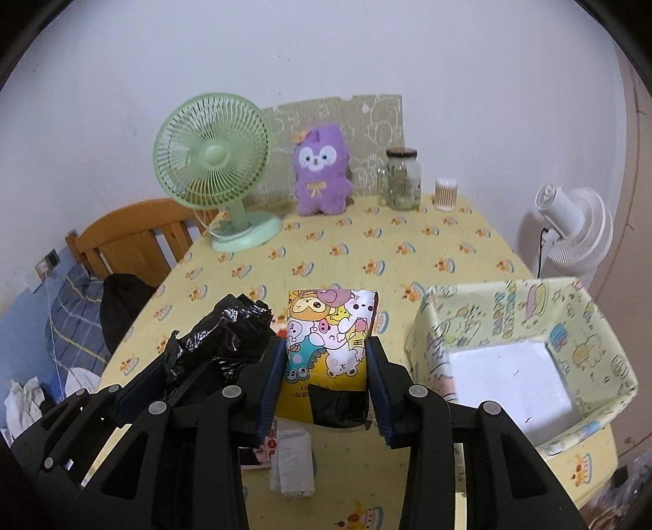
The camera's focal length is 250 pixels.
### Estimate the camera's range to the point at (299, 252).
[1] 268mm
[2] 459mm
2

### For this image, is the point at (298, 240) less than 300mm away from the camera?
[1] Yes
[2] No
2

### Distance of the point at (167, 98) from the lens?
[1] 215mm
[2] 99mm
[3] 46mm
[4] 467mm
4

